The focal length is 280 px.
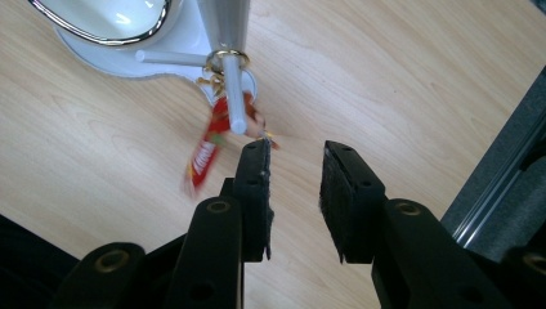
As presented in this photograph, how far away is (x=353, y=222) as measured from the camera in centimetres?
7.7

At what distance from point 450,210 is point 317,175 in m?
1.04

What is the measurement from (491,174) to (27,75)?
1.43 metres

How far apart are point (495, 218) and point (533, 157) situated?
29.0 cm

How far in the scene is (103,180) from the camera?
1.046 feet

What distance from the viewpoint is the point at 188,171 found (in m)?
0.33

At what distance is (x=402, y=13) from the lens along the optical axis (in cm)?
35.2

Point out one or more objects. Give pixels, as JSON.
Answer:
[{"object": "glossy red keyring", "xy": [210, 151]}]

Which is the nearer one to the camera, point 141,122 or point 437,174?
point 141,122

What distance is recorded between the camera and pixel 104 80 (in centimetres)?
31.3

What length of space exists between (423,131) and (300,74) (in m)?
0.18

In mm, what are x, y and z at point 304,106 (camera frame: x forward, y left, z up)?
(344, -39, 59)

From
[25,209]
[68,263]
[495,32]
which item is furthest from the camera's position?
[495,32]

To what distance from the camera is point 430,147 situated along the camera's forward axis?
0.37 m

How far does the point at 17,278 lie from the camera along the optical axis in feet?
1.13

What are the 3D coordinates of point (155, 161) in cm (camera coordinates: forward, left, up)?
(32.5, 13.6, -0.9)

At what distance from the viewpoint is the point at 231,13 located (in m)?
0.10

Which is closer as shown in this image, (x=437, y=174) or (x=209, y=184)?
(x=209, y=184)
